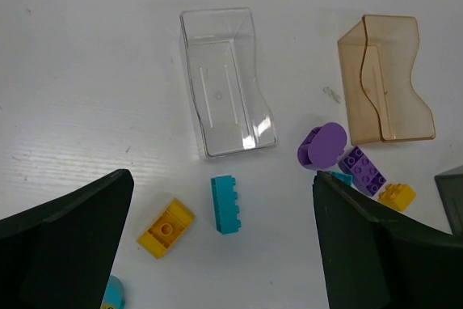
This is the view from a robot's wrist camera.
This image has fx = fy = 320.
Question: what length is the yellow plastic brick at (166,229)
Answer: 60 mm.

Question: Find the true width of the yellow plastic brick at (166,229).
Answer: 32 mm.

Question: Planning a pinch grasp on the long teal plastic brick at (222,184): how wide is it?
Answer: 23 mm.

Question: what length is the long teal plastic brick at (222,184)
Answer: 62 mm.

Question: the depth at the yellow plastic brick at (166,229)?
Answer: 346 mm.

Question: How much distance separates the camera from the long teal plastic brick at (222,184)?
Answer: 353 mm.

